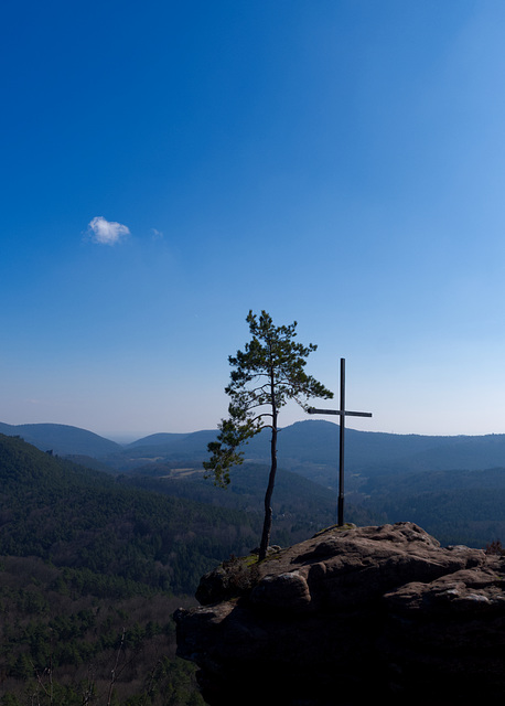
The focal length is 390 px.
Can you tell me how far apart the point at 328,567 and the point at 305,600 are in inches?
52.0

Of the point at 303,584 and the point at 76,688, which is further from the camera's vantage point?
the point at 76,688

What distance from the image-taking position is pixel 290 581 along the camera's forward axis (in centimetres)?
1315

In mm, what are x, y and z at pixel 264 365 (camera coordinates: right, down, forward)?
(606, 664, 20469)

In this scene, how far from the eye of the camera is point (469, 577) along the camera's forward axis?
1236 centimetres

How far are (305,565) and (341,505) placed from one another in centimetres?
592

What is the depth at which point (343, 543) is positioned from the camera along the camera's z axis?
585 inches

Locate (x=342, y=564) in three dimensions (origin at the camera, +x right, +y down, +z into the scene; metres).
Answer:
(3.13, 7.35, 13.62)

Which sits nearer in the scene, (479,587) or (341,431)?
(479,587)

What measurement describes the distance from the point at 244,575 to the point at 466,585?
7992 millimetres

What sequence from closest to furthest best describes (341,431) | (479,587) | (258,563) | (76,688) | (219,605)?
(479,587)
(219,605)
(258,563)
(341,431)
(76,688)

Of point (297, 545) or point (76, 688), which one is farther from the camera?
point (76, 688)

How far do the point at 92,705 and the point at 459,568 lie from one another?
64825mm

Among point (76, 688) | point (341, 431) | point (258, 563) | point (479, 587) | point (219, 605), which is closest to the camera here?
point (479, 587)

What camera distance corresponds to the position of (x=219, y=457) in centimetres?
1958

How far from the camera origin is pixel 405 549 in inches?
573

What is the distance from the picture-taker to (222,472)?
19.5 m

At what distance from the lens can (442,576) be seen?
515 inches

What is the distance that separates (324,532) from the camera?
19797 millimetres

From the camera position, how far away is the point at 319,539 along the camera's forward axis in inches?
708

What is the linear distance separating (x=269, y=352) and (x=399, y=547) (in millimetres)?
10450

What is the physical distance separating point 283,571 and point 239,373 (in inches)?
374

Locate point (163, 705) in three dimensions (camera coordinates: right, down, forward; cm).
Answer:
(-1523, 6047, 6712)
